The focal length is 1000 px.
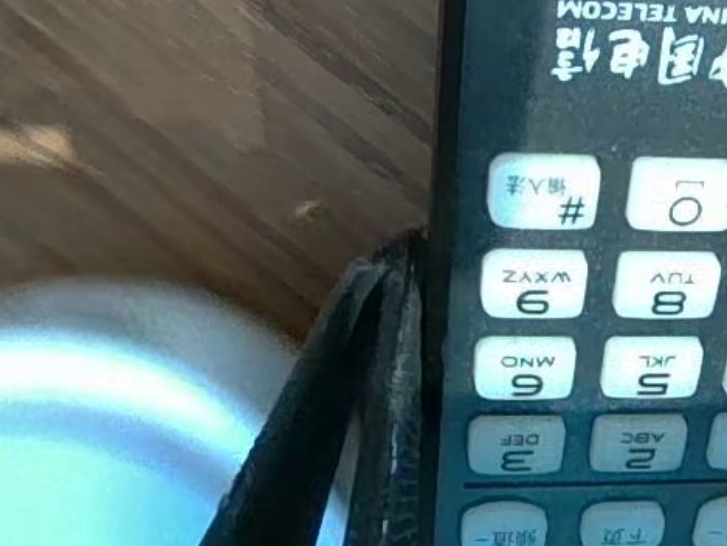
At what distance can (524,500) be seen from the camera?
0.318 ft

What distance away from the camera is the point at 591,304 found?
88mm

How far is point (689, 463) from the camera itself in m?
0.095

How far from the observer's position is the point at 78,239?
0.165m

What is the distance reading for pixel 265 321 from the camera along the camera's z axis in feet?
0.530

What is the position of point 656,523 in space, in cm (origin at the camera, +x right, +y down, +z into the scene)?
(3.0, 2.5, 9.8)

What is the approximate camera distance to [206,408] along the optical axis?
0.120m

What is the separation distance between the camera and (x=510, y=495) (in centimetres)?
9.7

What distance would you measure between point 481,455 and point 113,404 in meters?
0.046

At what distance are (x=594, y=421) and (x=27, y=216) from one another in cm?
10.5

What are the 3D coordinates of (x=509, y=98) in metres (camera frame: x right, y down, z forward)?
(0.012, -0.014, 0.081)

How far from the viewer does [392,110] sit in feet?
0.511

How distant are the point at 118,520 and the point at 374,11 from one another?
0.266 feet

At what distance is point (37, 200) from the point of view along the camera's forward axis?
0.164 m

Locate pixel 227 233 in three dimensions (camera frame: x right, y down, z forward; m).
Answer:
(-0.021, -0.006, 0.163)
